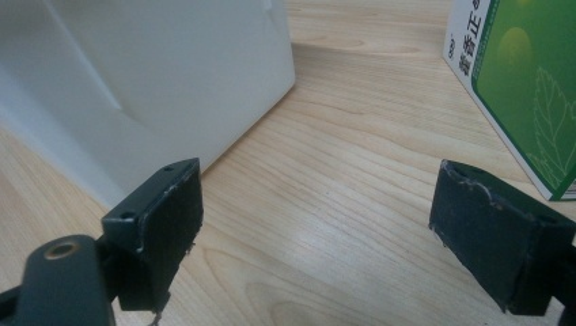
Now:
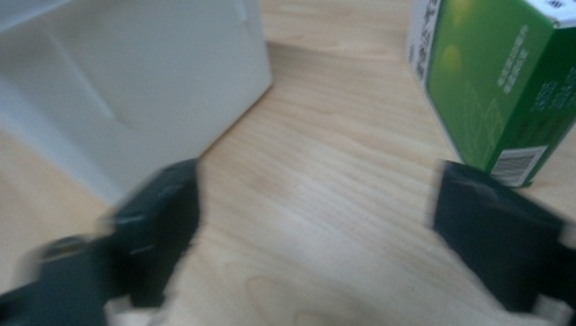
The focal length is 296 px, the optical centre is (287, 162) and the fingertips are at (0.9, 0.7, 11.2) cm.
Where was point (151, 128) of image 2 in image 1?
[162, 124]
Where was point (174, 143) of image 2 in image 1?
[188, 143]
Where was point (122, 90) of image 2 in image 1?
[131, 78]
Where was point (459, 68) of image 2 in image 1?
[527, 53]
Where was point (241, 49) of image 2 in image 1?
[264, 42]
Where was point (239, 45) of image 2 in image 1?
[263, 37]
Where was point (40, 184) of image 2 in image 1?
[42, 189]
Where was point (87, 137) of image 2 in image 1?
[88, 132]
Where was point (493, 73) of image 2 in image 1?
out of view
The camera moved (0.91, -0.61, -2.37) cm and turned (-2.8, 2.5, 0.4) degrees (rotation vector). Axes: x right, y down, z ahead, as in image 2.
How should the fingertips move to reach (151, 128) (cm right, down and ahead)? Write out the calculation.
Same point in image 1: (162, 124)
Lens distortion: small
With the camera's turn undone = (162, 124) rotated by (2.8, -2.5, -0.4) degrees = (145, 109)
Disparity in y = 109 - 128 = -19 px
Pixels from centre = 109 - 162 = -53 px
Depth = (focal length * move down - pixels from centre * move ahead) / disparity = (296 * (-0.61) - (-53) * (-2.37)) / (-19) = (-180.56 - 125.61) / (-19) = -306.17 / (-19) = 16.1 cm
Right of the camera = (x - centre x) * depth / focal length = (151 - 287) * 16.1 / 296 = -7.4 cm
Down from the camera = (y - centre y) * depth / focal length = (128 - 162) * 16.1 / 296 = -1.8 cm
From the fingertips = (right, down, depth) - fingertips = (-7.4, -1.8, 16.1) - (0.9, 0.7, 11.2) = (-8.3, -2.5, 4.9) cm
Between the fingers? no
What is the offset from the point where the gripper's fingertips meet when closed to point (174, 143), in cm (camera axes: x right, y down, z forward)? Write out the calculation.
Same point in image 1: (188, 143)
Lens distortion: small
With the camera's turn undone = (188, 143) rotated by (2.8, -2.5, -0.4) degrees = (173, 129)
Disparity in y = 129 - 143 = -14 px
Pixels from centre = 129 - 162 = -33 px
Depth = (focal length * move down - pixels from centre * move ahead) / disparity = (296 * (-0.61) - (-33) * (-2.37)) / (-14) = (-180.56 - 78.21) / (-14) = -258.77 / (-14) = 18.5 cm
Right of the camera = (x - centre x) * depth / focal length = (174 - 287) * 18.5 / 296 = -7.1 cm
Down from the camera = (y - centre y) * depth / focal length = (143 - 162) * 18.5 / 296 = -1.2 cm
From the fingertips = (right, down, depth) - fingertips = (-7.1, -1.2, 18.5) - (0.9, 0.7, 11.2) = (-8.0, -1.9, 7.3) cm
Between the fingers? no
